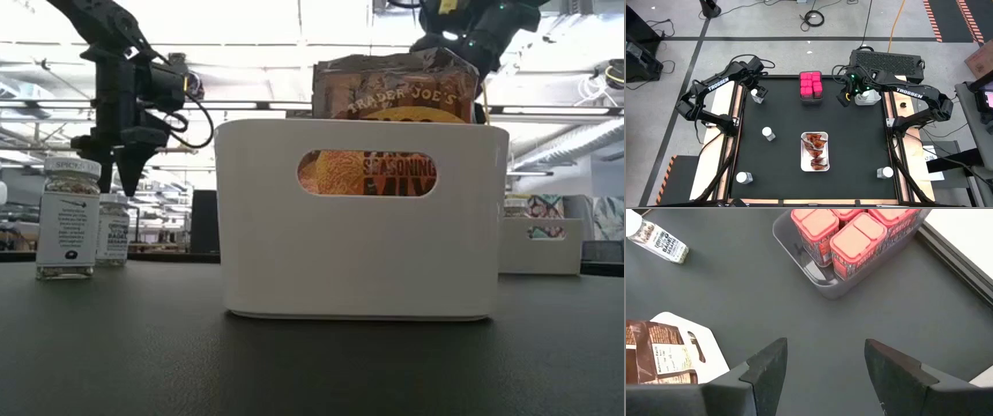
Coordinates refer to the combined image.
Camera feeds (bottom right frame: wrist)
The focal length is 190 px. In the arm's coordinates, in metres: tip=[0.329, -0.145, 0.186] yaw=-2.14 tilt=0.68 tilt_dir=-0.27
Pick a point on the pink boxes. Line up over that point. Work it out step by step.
Pink boxes: at (847, 235)
Spot straight below the gripper: (846, 359)
Gap right in the image ≈ 0.014 m
Gap up in the image ≈ 0.150 m
Image right, in the arm's axes = (cos(yaw), sin(yaw)) = (cos(-2.14), sin(-2.14)) = (-0.539, -0.842)
Image up, in the arm's axes = (-sin(yaw), cos(yaw)) = (0.842, -0.539)
Move = gap right * image right + gap up * image up = 0.014 * (-0.539, -0.842) + 0.150 * (0.842, -0.539) = (0.119, -0.093) m
New position = tip + move = (0.329, -0.145) + (0.119, -0.093) = (0.448, -0.238) m
Distance to move = sqrt(0.119^2 + (-0.093)^2) = 0.151 m
Lined up before moving (within 0.02 m)? 0.151 >= 0.02, so no
